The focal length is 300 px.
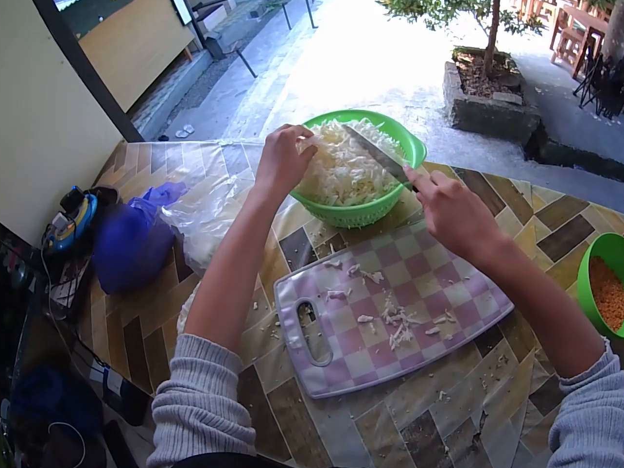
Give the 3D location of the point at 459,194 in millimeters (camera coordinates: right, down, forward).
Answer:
(156, -43, 290)

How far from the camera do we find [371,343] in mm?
411

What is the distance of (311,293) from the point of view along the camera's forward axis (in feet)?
1.541

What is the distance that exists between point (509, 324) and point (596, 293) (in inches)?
7.84

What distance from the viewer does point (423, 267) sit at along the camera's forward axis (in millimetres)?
457

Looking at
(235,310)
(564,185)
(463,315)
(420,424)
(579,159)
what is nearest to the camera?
(235,310)

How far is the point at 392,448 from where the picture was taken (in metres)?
0.333

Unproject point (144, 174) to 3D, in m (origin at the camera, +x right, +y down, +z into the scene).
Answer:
(-0.485, -0.175, 0.757)

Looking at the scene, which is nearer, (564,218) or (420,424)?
(420,424)

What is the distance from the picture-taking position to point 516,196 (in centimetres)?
49.4

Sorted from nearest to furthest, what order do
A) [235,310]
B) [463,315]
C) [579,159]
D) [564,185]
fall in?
1. [235,310]
2. [463,315]
3. [564,185]
4. [579,159]

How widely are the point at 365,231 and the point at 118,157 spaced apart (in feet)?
2.851

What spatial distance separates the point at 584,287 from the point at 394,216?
36.3 cm

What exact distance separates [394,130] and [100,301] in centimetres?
72.9

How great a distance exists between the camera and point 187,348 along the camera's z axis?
10.25 inches

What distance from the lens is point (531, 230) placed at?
0.456 metres

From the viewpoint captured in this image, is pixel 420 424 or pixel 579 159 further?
pixel 579 159

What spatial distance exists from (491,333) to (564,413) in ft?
0.717

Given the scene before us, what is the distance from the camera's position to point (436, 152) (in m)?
1.898

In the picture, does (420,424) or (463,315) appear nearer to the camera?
(420,424)

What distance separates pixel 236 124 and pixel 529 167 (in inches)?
123.01

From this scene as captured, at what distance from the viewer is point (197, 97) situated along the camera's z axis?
483.0 cm

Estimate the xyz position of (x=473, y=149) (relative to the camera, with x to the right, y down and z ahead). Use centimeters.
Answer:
(114.8, -61.3, 185.6)
